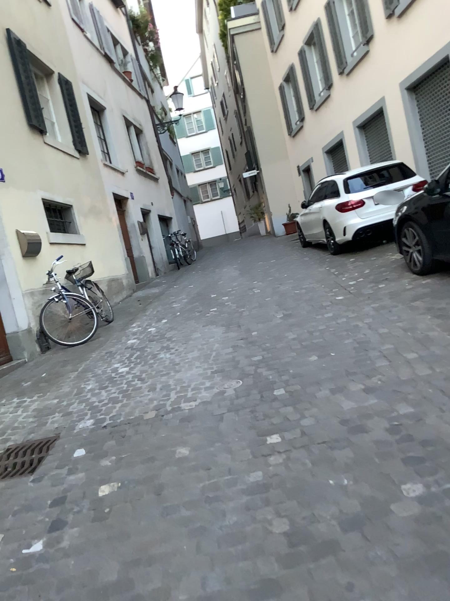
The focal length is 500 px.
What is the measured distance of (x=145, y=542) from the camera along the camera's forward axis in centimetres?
208

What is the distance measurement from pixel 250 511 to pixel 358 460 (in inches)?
22.2

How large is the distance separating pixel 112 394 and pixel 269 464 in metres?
1.83

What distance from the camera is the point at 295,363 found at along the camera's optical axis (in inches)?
146

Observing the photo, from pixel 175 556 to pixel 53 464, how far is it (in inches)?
50.5

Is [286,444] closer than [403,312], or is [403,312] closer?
[286,444]

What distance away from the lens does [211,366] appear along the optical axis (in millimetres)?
4082

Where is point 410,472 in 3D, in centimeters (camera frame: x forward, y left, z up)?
(211, -79, -76)

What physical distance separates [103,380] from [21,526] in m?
1.93

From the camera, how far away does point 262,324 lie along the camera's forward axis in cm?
499

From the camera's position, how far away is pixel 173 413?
330 cm

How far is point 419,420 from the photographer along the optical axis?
98.4 inches

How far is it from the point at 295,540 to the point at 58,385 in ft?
10.0

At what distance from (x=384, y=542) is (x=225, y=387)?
6.22ft

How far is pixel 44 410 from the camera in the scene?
12.7 ft

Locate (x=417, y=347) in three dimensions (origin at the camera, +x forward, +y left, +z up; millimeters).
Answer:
(3471, -1351, -374)

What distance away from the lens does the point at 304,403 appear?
9.87ft

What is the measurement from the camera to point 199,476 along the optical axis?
2.47 metres

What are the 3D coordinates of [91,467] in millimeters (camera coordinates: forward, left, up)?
(2809, 749, -979)
